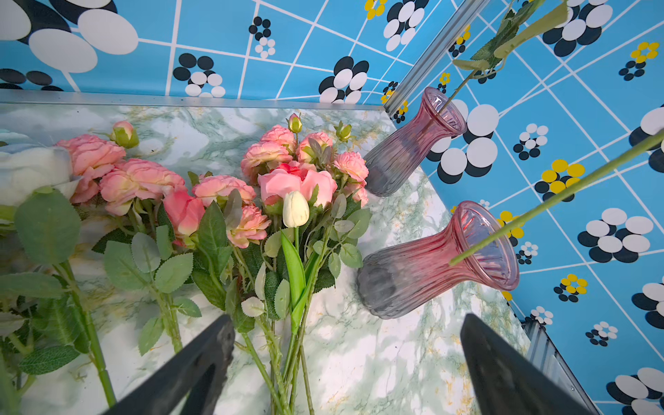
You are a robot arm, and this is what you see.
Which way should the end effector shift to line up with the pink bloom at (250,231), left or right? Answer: left
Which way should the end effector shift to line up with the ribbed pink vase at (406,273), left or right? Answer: right
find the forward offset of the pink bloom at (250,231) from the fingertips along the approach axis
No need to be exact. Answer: approx. 19 centimeters
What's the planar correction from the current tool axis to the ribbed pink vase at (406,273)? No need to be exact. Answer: right: 9 centimeters, down: 14 centimeters
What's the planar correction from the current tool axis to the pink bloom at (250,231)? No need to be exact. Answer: left: 12 centimeters, down: 9 centimeters
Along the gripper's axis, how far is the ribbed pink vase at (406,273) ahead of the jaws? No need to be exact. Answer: approx. 17 centimeters
